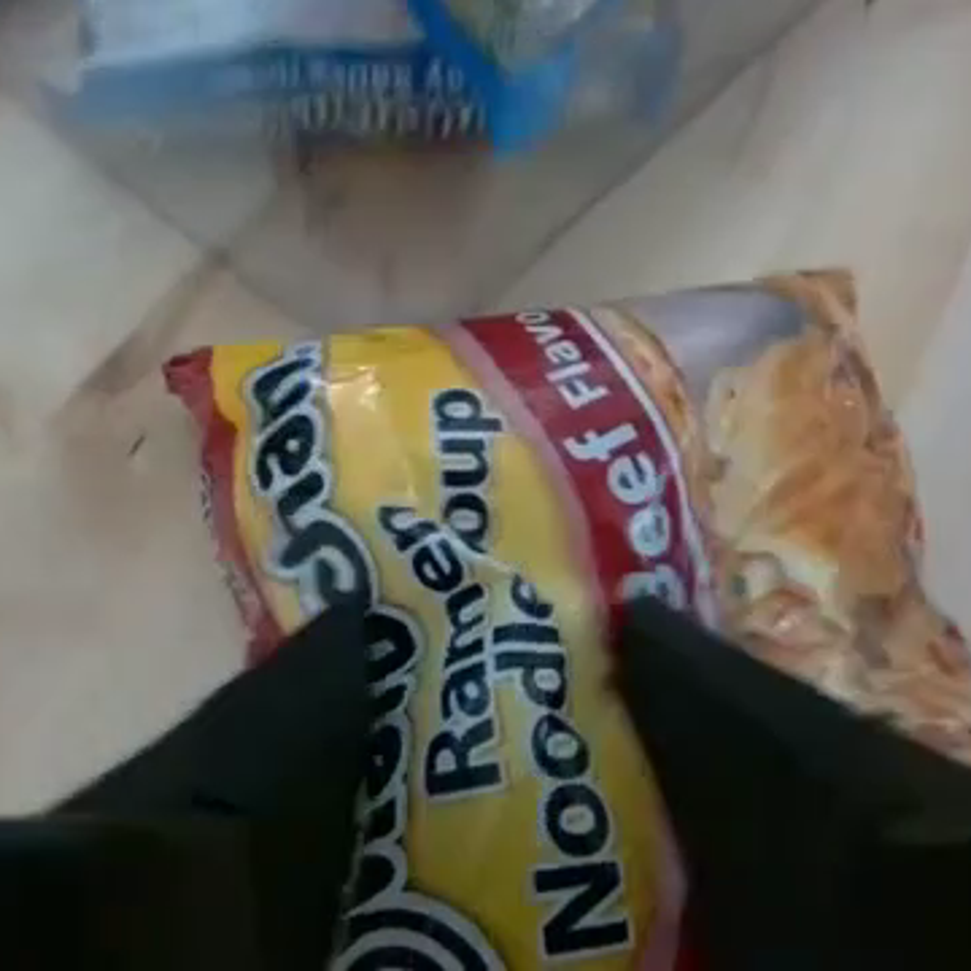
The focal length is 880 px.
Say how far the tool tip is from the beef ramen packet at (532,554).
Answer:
20 mm
